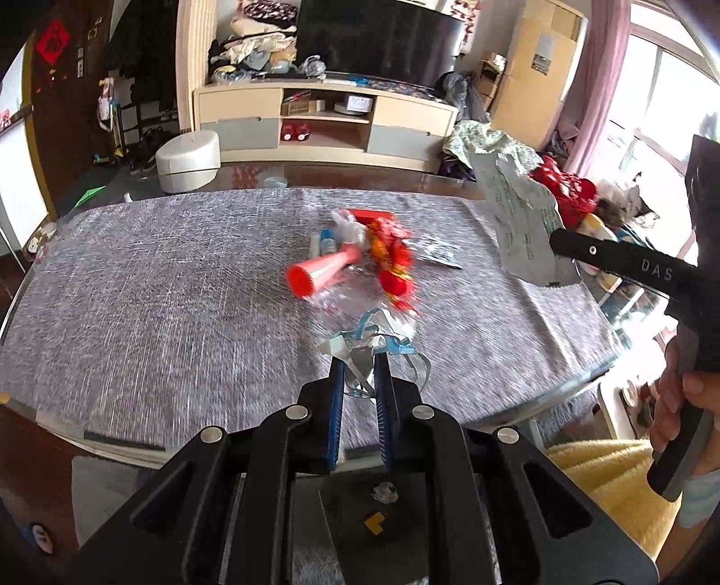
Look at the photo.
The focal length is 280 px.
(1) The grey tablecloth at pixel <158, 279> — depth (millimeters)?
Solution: 269 millimeters
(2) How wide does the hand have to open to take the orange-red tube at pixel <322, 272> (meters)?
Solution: 0.031 meters
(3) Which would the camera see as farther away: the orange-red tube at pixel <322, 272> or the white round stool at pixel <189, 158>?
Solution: the white round stool
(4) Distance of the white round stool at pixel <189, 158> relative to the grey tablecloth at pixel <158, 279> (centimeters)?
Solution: 96.2 centimeters
